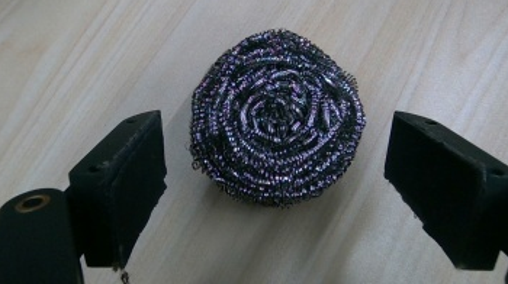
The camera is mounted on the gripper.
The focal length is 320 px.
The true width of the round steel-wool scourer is 0.054 m.
